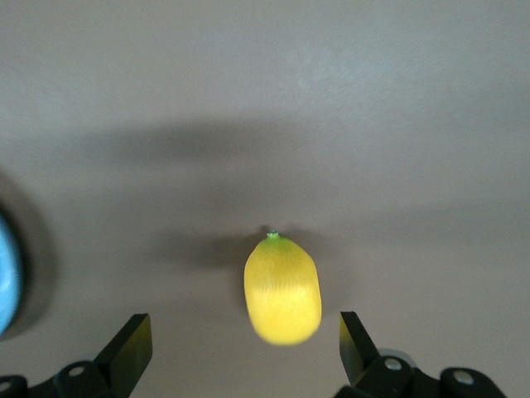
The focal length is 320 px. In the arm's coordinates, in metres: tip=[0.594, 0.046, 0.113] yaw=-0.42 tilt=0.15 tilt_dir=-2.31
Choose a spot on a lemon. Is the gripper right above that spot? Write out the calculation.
Lemon: at (281, 288)
Spot straight below the gripper: (257, 245)
Gap right in the picture ≈ 0.019 m
Gap up in the picture ≈ -0.021 m
Picture right, in the arm's axes = (cos(yaw), sin(yaw)) = (cos(-0.42), sin(-0.42)) = (0.913, -0.408)
Picture up, in the arm's axes = (-sin(yaw), cos(yaw)) = (0.408, 0.913)
Move = gap right × picture right + gap up × picture up = 0.019 × (0.913, -0.408) + (-0.021) × (0.408, 0.913) = (0.009, -0.027) m
Target = tip + move = (0.594, 0.046) + (0.009, -0.027) = (0.603, 0.019) m
Distance to move = √(0.009² + (-0.027)²) = 0.028 m
Lined up (within 0.02 m)? 0.028 ≥ 0.02, so no
